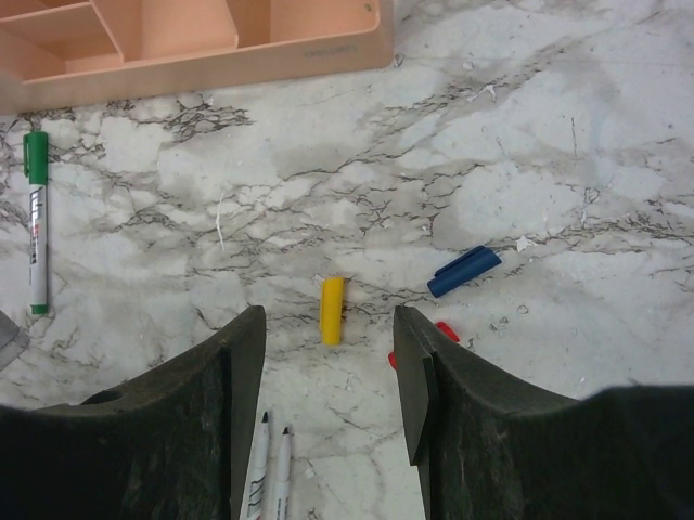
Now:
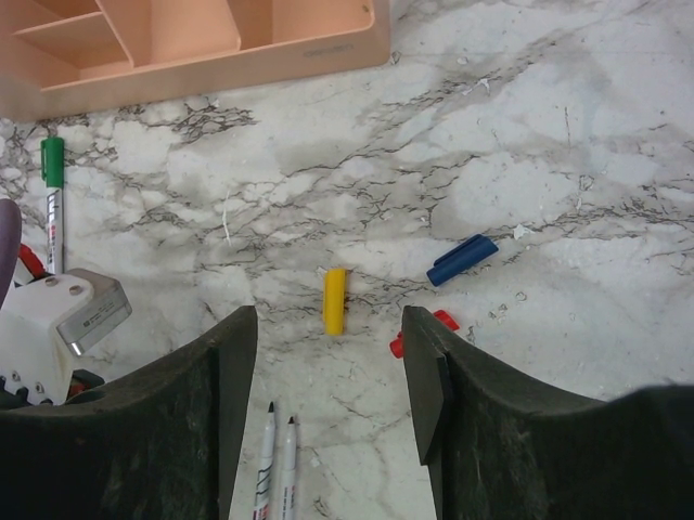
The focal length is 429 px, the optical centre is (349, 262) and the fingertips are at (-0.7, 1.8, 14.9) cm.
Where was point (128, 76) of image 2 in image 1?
[117, 71]
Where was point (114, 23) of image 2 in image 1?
[103, 15]
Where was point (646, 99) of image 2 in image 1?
[655, 111]
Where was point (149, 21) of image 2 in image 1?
[140, 13]
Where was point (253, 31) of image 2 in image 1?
[251, 29]
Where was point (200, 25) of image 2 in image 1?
[194, 19]
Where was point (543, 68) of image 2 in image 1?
[551, 76]
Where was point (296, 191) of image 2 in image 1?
[293, 195]
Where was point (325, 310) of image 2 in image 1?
[322, 319]
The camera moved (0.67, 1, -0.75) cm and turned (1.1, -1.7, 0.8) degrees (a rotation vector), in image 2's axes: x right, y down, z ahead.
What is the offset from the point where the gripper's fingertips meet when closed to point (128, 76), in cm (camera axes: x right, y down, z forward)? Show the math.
In image 1: (117, 71)
Lens distortion: small
With the camera's turn undone = (117, 71) rotated by (-1.1, 1.7, -0.8) degrees = (132, 87)
Disparity in y = 87 - 76 = 11 px
Pixels from centre = 87 - 262 = -175 px
Depth = (focal length × move down - pixels from centre × move ahead) / disparity = (429 × 1 - (-175) × (-0.75)) / 11 = (429 - 131.25) / 11 = 297.75 / 11 = 27.1 cm
Right of the camera ≈ -14.1 cm
Down from the camera ≈ -11.9 cm
From the fingertips = (right, down, depth) - fingertips = (-14.1, -11.9, 27.1) - (-0.7, 1.8, 14.9) = (-13.4, -13.7, 12.2) cm
Would closing now pinch that exact spot? no
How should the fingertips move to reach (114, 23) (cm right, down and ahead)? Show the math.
In image 1: (103, 15)
Lens distortion: small
With the camera's turn undone = (103, 15) rotated by (-1.1, 1.7, -0.8) degrees = (119, 33)
Disparity in y = 33 - 23 = 10 px
Pixels from centre = 33 - 262 = -229 px
Depth = (focal length × move down - pixels from centre × move ahead) / disparity = (429 × 1 - (-229) × (-0.75)) / 10 = (429 - 171.75) / 10 = 257.25 / 10 = 25.7 cm
Right of the camera ≈ -14.3 cm
Down from the camera ≈ -14.6 cm
From the fingertips = (right, down, depth) - fingertips = (-14.3, -14.6, 25.7) - (-0.7, 1.8, 14.9) = (-13.6, -16.4, 10.8) cm
Would closing now pinch that exact spot? no
